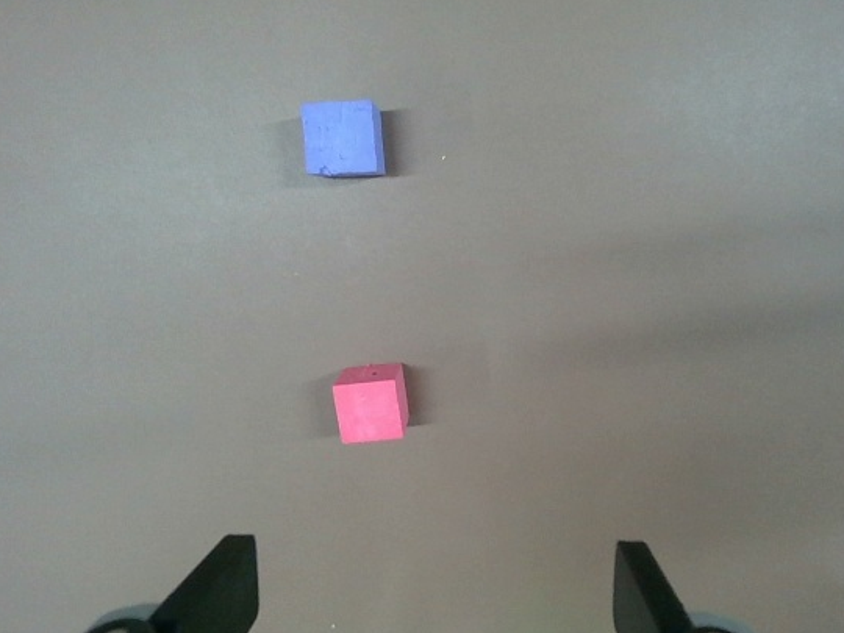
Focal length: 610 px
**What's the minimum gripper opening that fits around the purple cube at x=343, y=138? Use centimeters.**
It's about 6.8 centimeters across.

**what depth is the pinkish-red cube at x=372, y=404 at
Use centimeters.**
It's roughly 57.1 centimeters from the lens.

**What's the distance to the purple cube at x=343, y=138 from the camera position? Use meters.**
It's about 0.515 meters away.

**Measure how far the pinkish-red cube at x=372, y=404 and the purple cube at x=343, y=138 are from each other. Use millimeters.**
My estimate is 239 millimeters.

